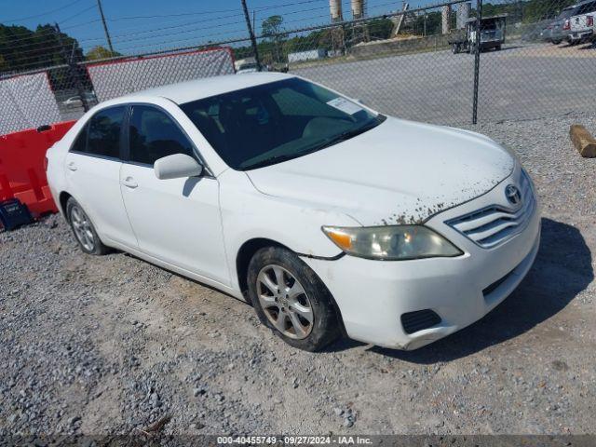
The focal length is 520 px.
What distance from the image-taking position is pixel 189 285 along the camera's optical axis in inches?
173

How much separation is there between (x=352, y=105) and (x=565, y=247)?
2012mm

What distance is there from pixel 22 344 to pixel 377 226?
2.86m

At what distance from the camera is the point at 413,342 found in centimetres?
276

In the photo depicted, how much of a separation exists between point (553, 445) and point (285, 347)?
1.59 metres

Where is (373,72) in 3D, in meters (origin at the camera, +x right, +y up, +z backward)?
(3.04, 6.06, -20.75)

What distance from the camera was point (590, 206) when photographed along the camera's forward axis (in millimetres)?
4586

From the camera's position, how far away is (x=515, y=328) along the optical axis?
123 inches

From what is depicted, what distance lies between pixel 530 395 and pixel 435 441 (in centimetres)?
58

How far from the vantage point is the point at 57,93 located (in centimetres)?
1344

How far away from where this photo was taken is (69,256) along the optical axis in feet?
18.0

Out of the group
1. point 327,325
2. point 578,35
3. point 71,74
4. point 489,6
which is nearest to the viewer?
point 327,325

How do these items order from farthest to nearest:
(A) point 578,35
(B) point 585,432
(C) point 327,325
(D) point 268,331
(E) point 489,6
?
(A) point 578,35
(E) point 489,6
(D) point 268,331
(C) point 327,325
(B) point 585,432

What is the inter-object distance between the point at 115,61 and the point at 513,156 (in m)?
8.79

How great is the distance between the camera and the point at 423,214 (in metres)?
2.70

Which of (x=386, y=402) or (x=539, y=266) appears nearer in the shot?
(x=386, y=402)

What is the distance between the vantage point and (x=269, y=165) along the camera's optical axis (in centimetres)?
336

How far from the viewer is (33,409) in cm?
311

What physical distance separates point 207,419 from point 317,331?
0.77 metres

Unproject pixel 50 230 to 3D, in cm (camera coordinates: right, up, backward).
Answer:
(-302, -9, -634)

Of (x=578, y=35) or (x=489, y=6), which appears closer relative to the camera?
(x=489, y=6)

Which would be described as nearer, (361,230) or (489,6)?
(361,230)

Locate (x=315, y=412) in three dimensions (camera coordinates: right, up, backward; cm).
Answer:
(9, -100, -274)
